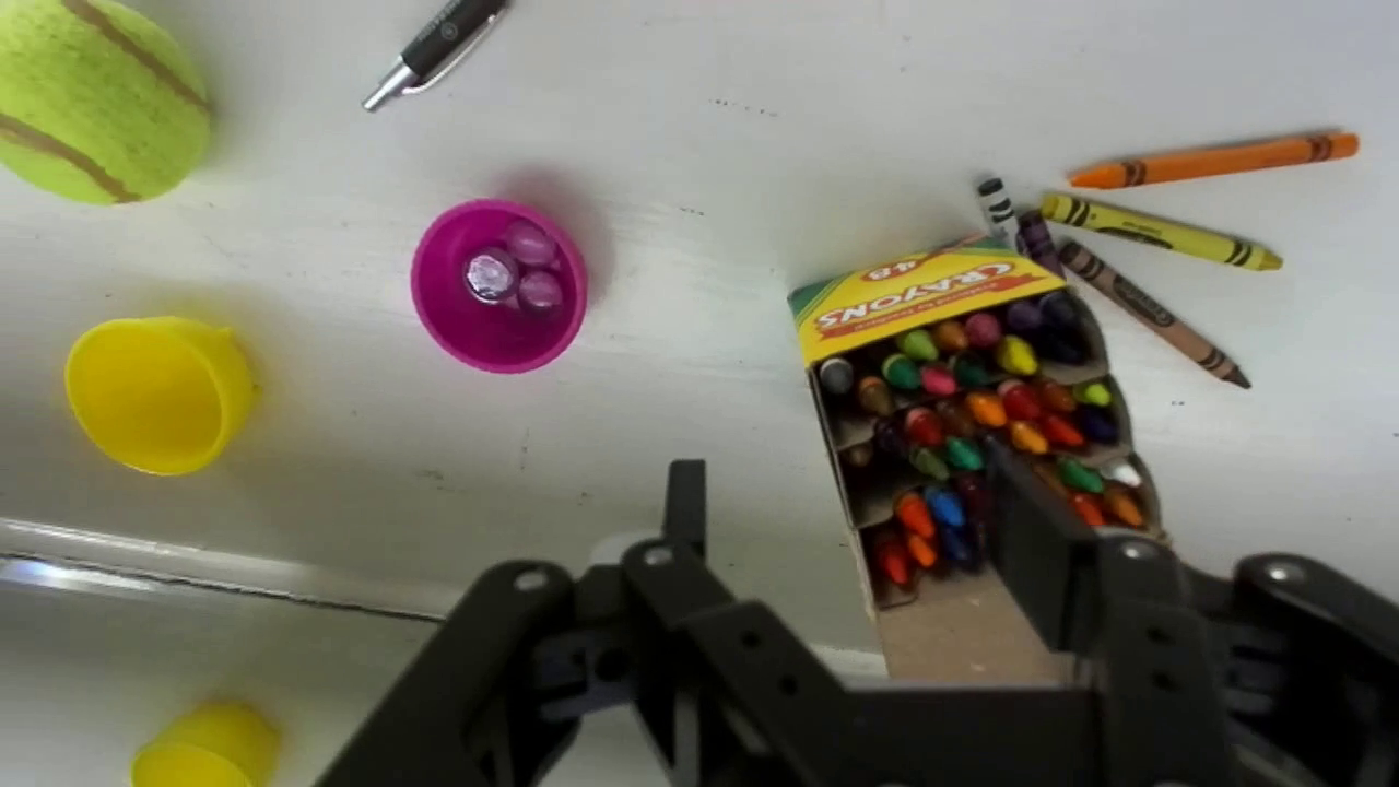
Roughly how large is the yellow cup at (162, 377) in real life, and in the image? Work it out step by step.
Actual size: about 6.2 cm
Edge pixels: (159, 317), (167, 476)
Size in the image = sqrt((167 - 159)^2 + (476 - 317)^2) = 159 px
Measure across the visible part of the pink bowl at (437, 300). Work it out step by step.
Actual size: about 6.0 cm
Edge pixels: (413, 257), (584, 314)
Size in the image = sqrt((584 - 413)^2 + (314 - 257)^2) = 180 px
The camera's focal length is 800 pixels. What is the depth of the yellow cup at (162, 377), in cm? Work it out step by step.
Distance = focal length * actual size / size in the image = 800 * 6.2 / 159 = 31.2 cm
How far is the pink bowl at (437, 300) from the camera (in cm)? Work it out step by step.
Distance = focal length * actual size / size in the image = 800 * 6.0 / 180 = 26.7 cm
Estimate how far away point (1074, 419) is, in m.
0.203
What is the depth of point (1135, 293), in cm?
28.8
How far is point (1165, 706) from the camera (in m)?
0.083
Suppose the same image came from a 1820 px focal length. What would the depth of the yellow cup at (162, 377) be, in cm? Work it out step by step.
Distance = focal length * actual size / size in the image = 1820 * 6.2 / 159 = 71.0 cm
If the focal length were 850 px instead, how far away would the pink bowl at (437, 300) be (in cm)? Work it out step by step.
Distance = focal length * actual size / size in the image = 850 * 6.0 / 180 = 28.3 cm
